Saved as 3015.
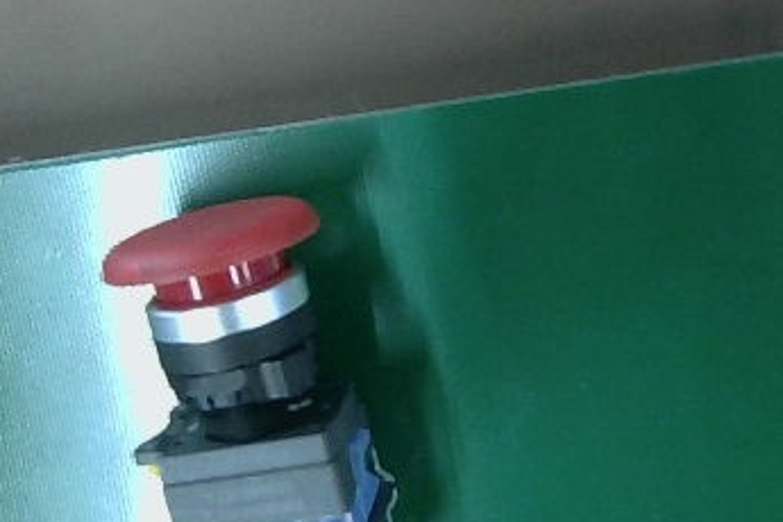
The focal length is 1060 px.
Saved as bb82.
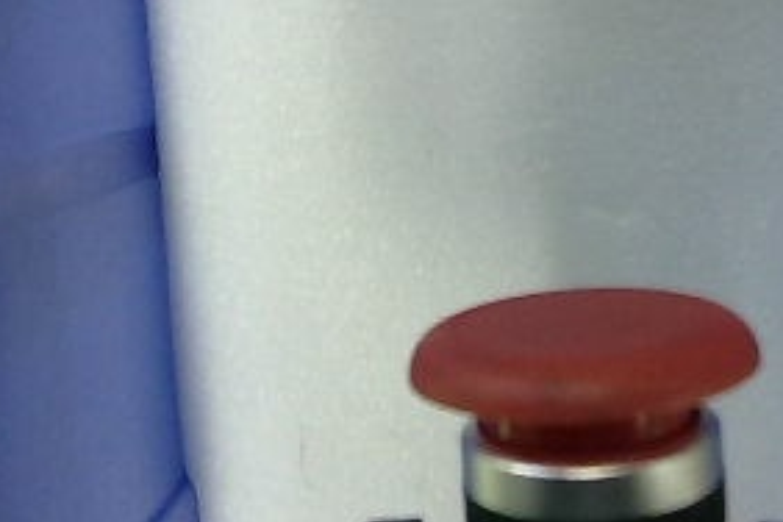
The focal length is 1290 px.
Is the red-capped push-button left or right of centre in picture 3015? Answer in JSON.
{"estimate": "left"}
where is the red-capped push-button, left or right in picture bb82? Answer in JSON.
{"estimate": "right"}
